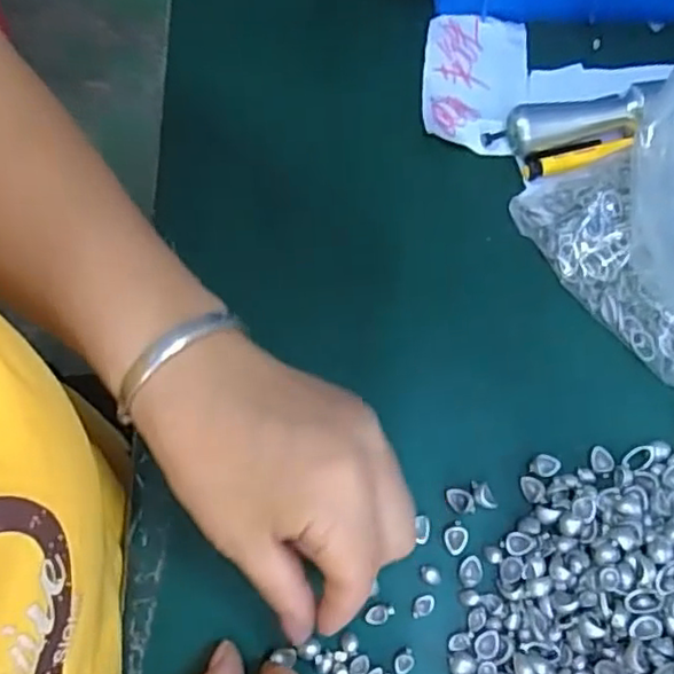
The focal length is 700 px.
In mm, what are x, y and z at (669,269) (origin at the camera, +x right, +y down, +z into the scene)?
(148, -27, 307)

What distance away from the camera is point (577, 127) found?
34.9 centimetres

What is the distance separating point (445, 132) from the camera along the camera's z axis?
1.199 feet

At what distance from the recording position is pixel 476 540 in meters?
0.290

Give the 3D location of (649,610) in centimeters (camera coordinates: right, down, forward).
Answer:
(12.4, 10.9, 25.1)

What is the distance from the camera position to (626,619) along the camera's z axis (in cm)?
25.4

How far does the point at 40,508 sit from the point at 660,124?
27.5 cm

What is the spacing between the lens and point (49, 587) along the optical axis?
19.2 cm

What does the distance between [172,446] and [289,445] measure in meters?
0.039

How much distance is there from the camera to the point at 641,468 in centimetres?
29.6

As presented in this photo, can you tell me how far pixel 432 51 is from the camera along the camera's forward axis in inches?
14.90

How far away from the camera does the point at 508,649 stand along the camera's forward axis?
0.881 ft

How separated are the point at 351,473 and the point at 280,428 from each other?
0.092 feet

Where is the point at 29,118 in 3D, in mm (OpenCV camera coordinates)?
(-111, -75, 287)

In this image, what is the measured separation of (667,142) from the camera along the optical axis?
0.298 metres
